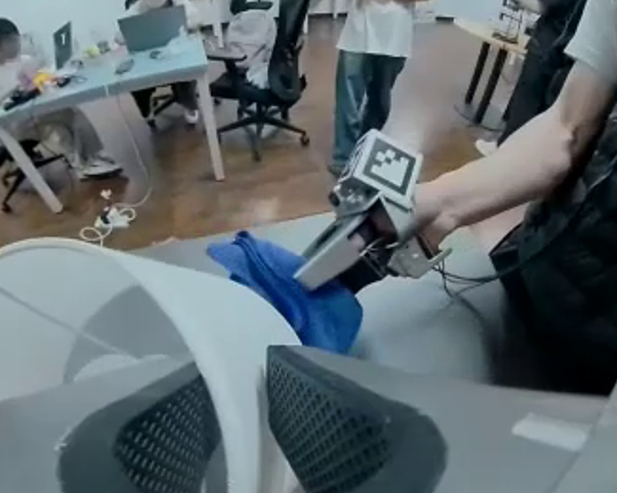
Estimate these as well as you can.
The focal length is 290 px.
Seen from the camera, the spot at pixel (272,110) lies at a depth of 6.3 feet.
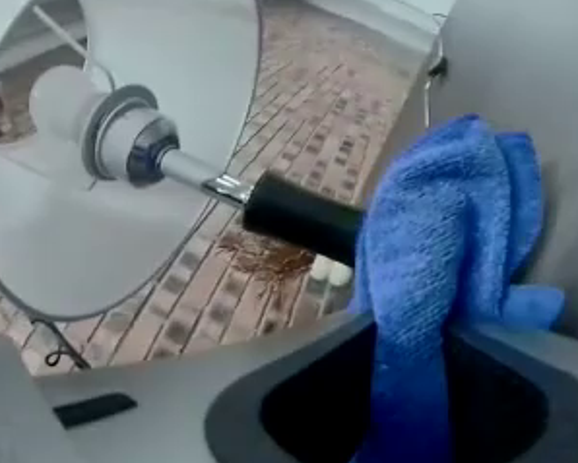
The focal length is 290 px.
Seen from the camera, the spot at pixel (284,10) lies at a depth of 8.1 feet.
